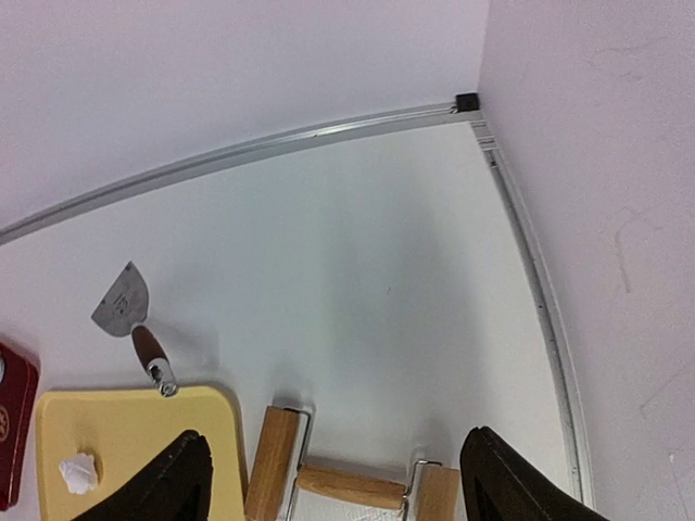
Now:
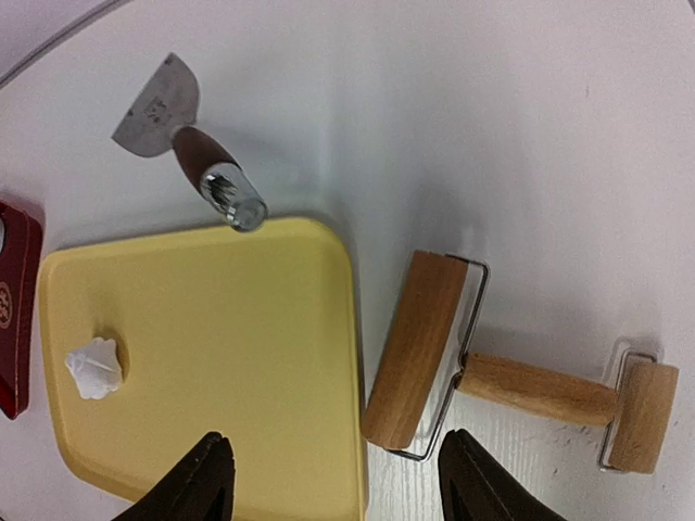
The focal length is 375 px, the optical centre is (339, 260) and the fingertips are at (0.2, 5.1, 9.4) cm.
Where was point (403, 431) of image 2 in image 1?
[265, 512]
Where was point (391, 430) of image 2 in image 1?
[258, 510]
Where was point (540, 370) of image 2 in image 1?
[350, 474]
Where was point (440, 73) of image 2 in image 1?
[296, 289]
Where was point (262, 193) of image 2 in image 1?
[178, 376]
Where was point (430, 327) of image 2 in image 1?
[279, 451]
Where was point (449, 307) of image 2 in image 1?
[290, 439]
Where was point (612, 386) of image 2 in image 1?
[407, 483]
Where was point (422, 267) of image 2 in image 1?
[272, 415]
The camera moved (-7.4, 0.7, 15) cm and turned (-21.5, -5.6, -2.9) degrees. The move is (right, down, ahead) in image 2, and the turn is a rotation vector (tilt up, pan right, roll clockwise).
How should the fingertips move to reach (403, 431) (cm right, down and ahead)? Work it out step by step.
Match in image 1: (265, 512)
Lens distortion: too large to triangulate
Depth ~ 18.1 cm
Right of the camera ~ 3.3 cm
Down from the camera ~ 9.0 cm
Offset = (right, down, depth) - fingertips = (3.3, 9.0, 18.1) - (0.2, 5.1, 9.4) = (3.1, 3.9, 8.7) cm
Between the fingers? no
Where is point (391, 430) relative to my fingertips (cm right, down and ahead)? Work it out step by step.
Match in image 1: (258, 510)
Lens distortion: too large to triangulate
Depth ~ 18.1 cm
Right of the camera ~ 2.7 cm
Down from the camera ~ 8.9 cm
Offset = (right, down, depth) - fingertips = (2.7, 8.9, 18.1) - (0.2, 5.1, 9.4) = (2.5, 3.8, 8.7) cm
Between the fingers? no
